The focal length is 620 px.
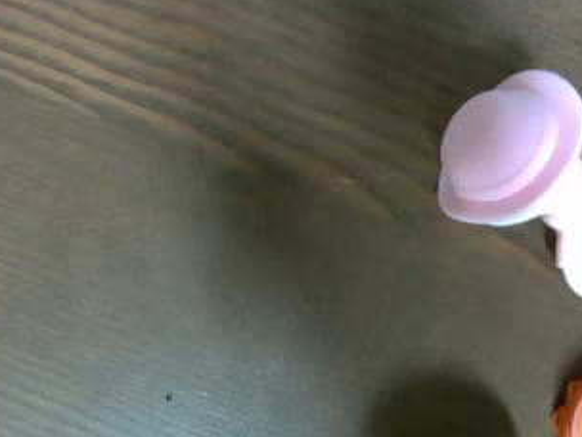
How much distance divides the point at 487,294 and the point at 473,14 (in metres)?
0.131

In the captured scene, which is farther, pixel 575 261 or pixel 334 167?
pixel 334 167

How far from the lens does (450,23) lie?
297 millimetres

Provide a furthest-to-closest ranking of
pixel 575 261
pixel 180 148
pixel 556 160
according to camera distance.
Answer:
pixel 180 148
pixel 575 261
pixel 556 160

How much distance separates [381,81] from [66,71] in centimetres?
14.3

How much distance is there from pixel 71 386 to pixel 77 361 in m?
0.011

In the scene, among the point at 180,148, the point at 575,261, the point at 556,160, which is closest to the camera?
the point at 556,160

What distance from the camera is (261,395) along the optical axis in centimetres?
26.0

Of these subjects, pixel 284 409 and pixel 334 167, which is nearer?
pixel 284 409

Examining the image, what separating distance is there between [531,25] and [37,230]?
245mm

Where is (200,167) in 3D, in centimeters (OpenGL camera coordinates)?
(-4.1, 2.2, -27.8)

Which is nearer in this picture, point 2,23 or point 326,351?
point 326,351

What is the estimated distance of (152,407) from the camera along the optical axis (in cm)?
25.7

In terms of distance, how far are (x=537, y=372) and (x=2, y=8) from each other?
0.290 meters

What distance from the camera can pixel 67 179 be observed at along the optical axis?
0.275m

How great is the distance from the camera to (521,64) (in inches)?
11.59

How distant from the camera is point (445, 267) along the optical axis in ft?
0.898

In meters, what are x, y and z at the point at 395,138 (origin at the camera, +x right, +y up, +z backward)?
(0.047, 0.035, -0.285)

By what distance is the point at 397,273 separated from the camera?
10.73 inches

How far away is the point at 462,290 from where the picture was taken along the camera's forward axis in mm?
272

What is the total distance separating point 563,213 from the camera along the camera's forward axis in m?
0.249

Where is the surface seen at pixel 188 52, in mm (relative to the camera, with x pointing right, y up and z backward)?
(-47, 75, -289)

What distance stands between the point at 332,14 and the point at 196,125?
0.270 feet
